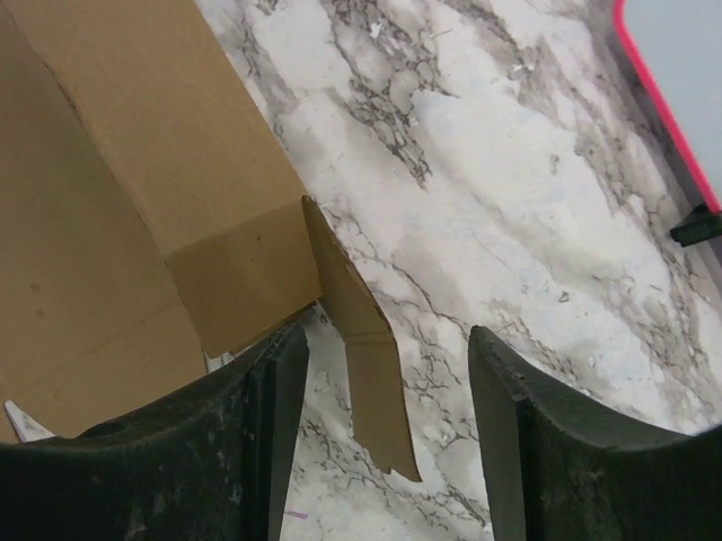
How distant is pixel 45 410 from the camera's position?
0.754 feet

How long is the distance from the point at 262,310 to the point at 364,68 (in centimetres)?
16.4

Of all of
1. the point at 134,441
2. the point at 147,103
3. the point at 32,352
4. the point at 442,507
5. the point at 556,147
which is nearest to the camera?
the point at 134,441

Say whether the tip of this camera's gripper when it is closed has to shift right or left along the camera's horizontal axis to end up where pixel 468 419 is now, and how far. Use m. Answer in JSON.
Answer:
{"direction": "right", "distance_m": 0.051}

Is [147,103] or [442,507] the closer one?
[147,103]

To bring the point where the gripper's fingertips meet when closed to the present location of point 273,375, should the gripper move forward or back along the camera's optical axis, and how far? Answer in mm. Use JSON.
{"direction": "back", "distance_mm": 40}

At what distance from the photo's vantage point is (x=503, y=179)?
27.5 cm

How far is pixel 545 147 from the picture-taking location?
0.924ft

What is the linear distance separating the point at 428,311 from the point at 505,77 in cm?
14.6

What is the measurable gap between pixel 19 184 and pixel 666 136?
0.36 m

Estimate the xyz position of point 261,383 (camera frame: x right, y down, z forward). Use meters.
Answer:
(-0.020, 0.023, 0.102)

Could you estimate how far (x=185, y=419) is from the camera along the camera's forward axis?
0.261ft

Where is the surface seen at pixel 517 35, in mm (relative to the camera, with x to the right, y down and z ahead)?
(93, -141, 285)

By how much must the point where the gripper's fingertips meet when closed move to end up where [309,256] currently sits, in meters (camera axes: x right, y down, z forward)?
(-0.025, -0.025, 0.023)

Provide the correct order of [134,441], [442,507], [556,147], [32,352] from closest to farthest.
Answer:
[134,441] < [32,352] < [442,507] < [556,147]

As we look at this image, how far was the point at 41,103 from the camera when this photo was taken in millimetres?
240

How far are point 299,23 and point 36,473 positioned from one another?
265mm

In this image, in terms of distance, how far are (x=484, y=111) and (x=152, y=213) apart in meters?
0.20

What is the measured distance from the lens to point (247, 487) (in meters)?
0.09

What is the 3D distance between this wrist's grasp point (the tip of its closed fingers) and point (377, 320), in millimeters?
18

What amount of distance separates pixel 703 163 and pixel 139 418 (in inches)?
12.23

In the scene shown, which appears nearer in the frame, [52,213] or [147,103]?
[147,103]

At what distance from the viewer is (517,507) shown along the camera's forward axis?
80 mm

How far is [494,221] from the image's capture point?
0.27m

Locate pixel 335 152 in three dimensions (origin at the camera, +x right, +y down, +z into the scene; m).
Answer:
(-0.013, -0.062, 0.261)

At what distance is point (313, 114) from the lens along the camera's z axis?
0.857 ft
